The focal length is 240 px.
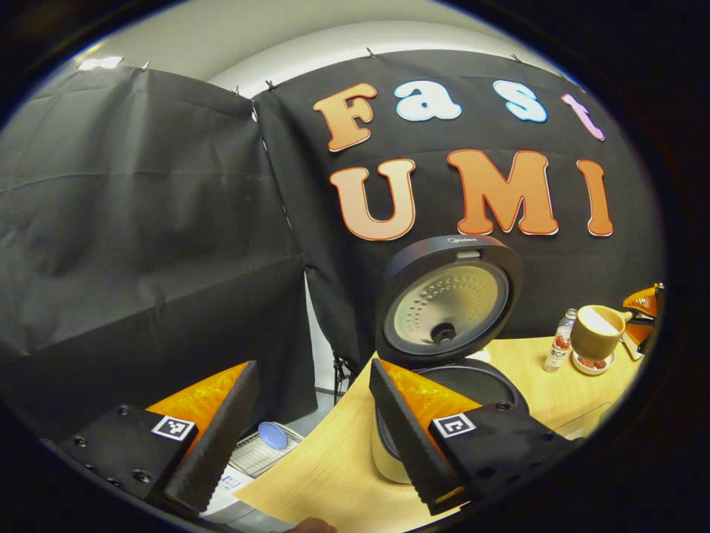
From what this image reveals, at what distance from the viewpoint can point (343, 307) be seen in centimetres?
110.6

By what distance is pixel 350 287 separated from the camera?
3.548 feet

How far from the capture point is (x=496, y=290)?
0.308 metres

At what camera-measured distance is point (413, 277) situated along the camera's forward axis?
0.920 ft

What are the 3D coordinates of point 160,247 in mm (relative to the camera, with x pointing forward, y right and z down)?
(440, -476, -57)

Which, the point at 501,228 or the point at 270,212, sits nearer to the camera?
the point at 501,228

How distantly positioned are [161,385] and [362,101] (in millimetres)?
1253

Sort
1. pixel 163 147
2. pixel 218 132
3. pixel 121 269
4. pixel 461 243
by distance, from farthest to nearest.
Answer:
pixel 218 132, pixel 163 147, pixel 121 269, pixel 461 243

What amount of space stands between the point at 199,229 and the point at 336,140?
0.651 metres

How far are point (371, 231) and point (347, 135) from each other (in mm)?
446

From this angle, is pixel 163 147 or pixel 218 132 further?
pixel 218 132

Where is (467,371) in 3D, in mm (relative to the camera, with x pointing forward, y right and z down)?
(351, 212, 207)

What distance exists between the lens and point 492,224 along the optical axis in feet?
2.115

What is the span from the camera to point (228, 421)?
0.234ft

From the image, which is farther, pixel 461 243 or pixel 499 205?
pixel 499 205

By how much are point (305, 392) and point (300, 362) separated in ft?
0.909

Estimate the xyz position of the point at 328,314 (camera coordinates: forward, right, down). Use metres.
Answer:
(1.096, -0.120, 0.258)

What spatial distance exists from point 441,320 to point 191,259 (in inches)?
24.31

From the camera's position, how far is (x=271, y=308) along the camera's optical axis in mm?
831

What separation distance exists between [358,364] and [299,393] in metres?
0.375

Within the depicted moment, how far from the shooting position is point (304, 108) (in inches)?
32.93

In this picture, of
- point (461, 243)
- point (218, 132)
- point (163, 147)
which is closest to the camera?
point (461, 243)

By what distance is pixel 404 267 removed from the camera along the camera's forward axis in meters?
0.271
